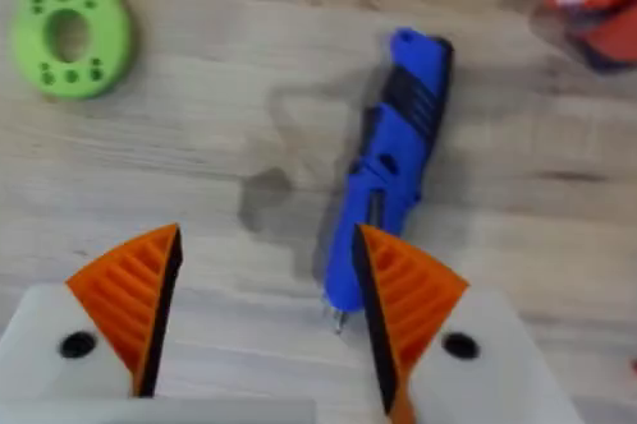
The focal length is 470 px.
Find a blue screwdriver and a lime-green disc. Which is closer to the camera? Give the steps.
Blue screwdriver: at (392, 152), depth: about 31.8 cm
Lime-green disc: at (73, 46), depth: about 36.1 cm
Comparison: 31.8 < 36.1
Answer: blue screwdriver
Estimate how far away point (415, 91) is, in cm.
31.1
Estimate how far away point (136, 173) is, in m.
0.379
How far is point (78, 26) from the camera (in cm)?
35.7
